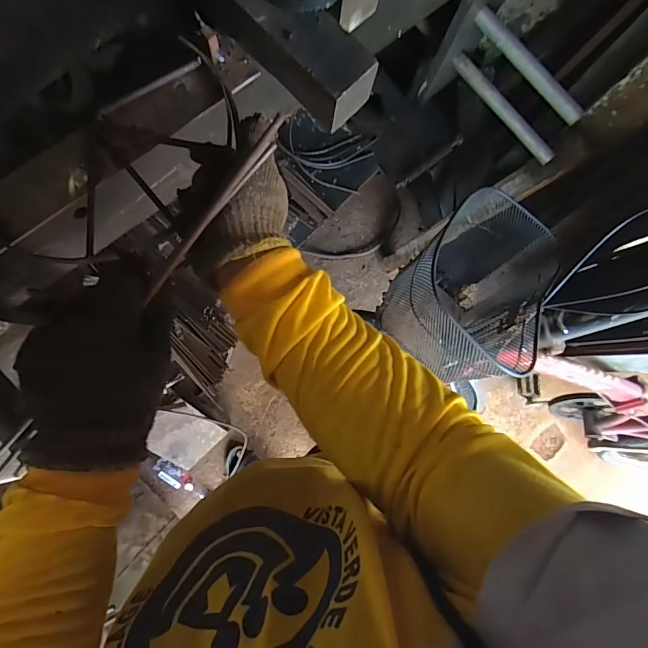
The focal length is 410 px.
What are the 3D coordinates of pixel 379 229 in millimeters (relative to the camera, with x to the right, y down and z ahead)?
(179, -302, 1325)

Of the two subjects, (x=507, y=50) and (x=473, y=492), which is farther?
(x=507, y=50)

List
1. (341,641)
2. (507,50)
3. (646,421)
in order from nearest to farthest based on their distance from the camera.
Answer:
(341,641) < (507,50) < (646,421)

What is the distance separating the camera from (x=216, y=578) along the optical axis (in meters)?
0.264

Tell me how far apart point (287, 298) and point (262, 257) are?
3.5 cm

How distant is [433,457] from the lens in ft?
0.882

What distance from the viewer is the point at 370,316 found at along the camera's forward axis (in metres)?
0.824

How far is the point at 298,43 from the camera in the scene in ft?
1.068

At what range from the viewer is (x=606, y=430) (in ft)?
3.654

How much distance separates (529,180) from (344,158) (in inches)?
16.22

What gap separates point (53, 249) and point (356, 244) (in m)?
0.978

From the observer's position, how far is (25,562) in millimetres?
239

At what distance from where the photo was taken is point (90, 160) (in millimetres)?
347

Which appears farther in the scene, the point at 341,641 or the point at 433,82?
the point at 433,82

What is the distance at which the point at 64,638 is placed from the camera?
0.245 metres

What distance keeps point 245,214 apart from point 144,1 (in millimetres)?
425

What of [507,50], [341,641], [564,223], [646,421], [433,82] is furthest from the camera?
[646,421]

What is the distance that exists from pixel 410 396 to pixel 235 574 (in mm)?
162

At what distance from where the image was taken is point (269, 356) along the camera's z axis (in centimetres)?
30.9

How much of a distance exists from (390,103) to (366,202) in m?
0.380

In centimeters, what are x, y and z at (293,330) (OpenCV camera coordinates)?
(-2.2, 0.4, 29.9)

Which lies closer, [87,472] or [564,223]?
[87,472]

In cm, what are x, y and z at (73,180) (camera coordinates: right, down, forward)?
(-20.8, -11.9, 34.2)
